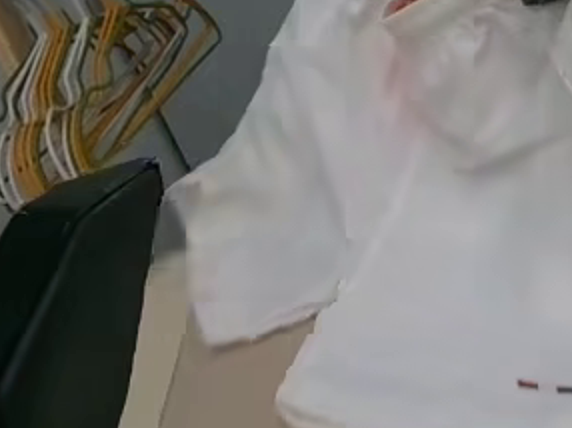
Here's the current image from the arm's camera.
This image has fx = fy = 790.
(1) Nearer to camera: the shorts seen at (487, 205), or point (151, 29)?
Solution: The shorts seen at (487, 205).
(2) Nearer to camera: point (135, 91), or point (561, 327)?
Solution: Point (561, 327).
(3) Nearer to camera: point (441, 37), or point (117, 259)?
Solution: Point (117, 259).
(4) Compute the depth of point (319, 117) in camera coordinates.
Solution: ~51.9 cm.
